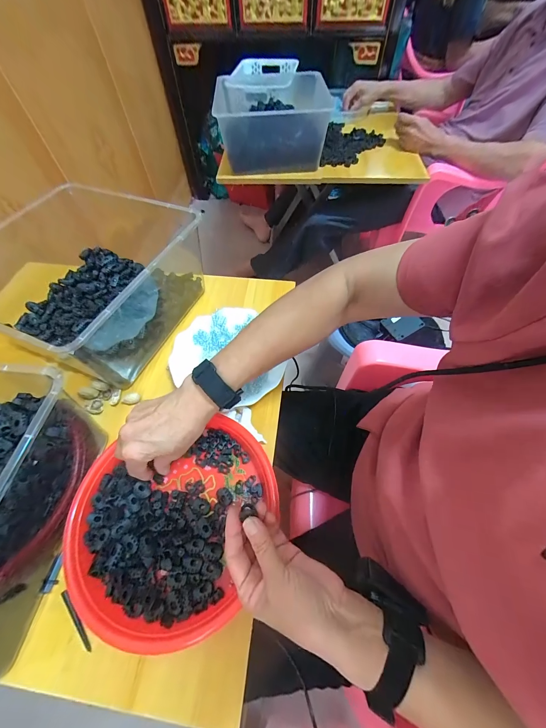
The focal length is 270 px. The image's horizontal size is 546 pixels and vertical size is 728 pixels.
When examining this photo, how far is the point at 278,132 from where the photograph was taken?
72.7 centimetres

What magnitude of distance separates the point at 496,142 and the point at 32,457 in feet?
4.060

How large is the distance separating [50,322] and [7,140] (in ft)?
1.793

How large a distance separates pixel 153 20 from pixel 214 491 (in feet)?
5.342

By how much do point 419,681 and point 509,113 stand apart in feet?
4.062

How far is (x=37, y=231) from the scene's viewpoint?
0.685 m

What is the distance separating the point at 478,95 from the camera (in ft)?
2.946

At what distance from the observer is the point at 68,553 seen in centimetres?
30.8

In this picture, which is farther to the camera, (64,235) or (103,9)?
(103,9)

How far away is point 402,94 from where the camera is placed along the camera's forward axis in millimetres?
1007

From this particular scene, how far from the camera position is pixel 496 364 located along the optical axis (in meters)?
0.215

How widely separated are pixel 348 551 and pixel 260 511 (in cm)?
27.1

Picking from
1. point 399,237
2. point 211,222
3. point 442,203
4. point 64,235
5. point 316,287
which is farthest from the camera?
point 211,222

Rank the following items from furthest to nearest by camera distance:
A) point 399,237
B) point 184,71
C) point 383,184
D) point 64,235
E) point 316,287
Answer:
1. point 184,71
2. point 399,237
3. point 383,184
4. point 64,235
5. point 316,287

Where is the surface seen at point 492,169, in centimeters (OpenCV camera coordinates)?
(60.9, -54.0, 76.1)

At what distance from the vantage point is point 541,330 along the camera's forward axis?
0.176m

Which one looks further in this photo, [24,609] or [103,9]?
[103,9]

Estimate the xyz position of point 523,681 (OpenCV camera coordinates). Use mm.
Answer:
(150, 191, 165)

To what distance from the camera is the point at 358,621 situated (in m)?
0.228

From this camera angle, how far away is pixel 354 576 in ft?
1.362

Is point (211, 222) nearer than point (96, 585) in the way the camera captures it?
No

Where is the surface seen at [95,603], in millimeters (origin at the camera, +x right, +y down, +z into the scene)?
(-185, 250, 287)

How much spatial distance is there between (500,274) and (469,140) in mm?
972
